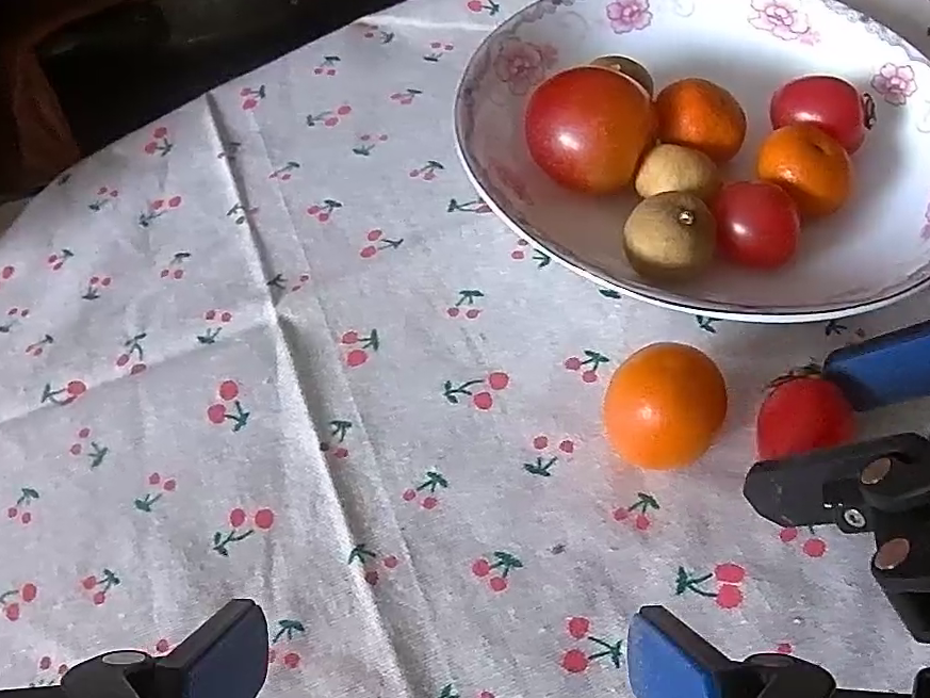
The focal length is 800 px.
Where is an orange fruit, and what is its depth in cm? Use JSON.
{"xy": [665, 406], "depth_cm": 19.1}
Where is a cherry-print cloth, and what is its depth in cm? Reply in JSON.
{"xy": [262, 358], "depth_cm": 24.8}
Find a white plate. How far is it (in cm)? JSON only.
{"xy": [748, 36], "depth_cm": 27.9}
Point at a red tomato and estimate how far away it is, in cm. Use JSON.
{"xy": [753, 214], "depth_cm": 21.7}
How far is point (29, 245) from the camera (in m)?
0.30
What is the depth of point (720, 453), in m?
0.21
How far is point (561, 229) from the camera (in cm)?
23.6
